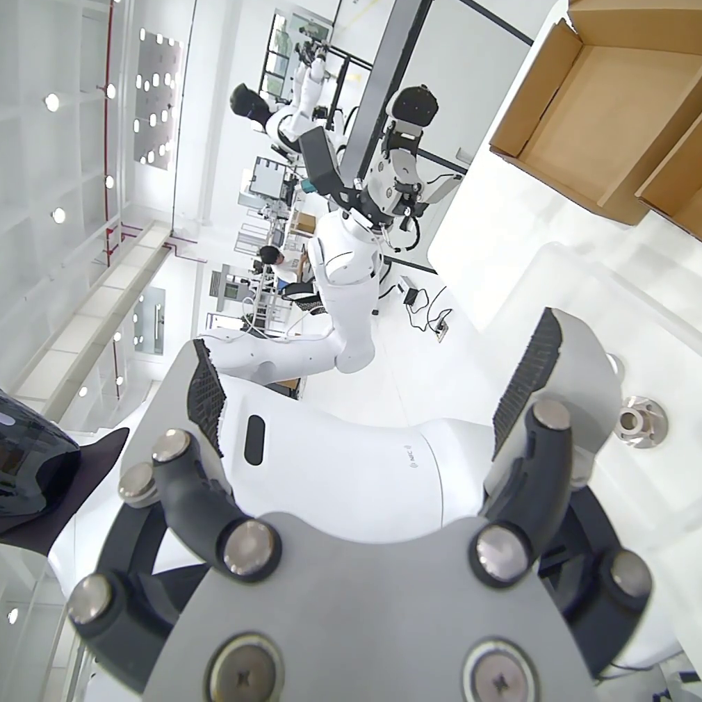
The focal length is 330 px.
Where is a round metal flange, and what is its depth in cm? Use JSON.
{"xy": [641, 425], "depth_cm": 32.9}
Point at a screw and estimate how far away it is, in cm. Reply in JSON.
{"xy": [502, 557], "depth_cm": 5.4}
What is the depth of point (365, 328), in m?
0.683
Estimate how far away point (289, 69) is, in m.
3.936
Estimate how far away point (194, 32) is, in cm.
364.0
